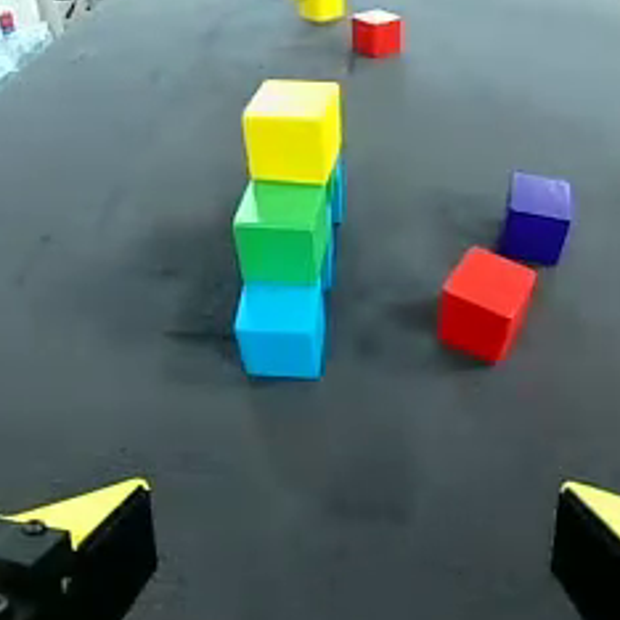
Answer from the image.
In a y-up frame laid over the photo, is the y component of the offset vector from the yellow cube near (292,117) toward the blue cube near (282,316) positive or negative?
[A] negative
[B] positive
[A] negative

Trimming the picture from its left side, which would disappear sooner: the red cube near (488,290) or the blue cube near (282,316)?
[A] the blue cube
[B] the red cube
[A] the blue cube

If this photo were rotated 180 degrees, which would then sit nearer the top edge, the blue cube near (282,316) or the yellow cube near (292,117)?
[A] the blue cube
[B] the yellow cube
[A] the blue cube

